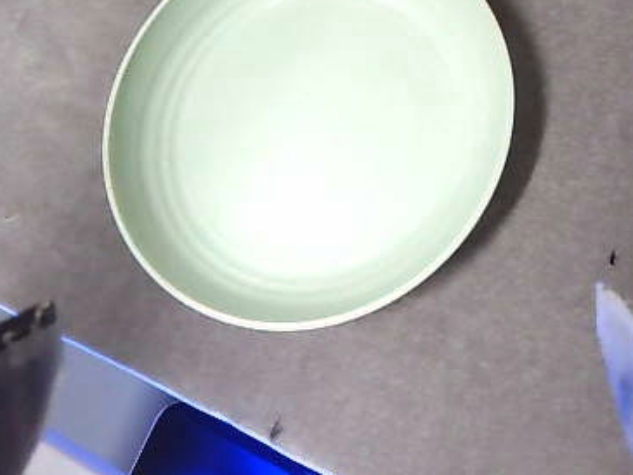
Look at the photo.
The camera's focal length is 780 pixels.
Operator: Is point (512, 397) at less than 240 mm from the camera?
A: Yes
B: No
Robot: B
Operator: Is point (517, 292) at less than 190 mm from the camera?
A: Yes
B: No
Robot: B
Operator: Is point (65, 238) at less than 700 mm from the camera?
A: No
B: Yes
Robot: B
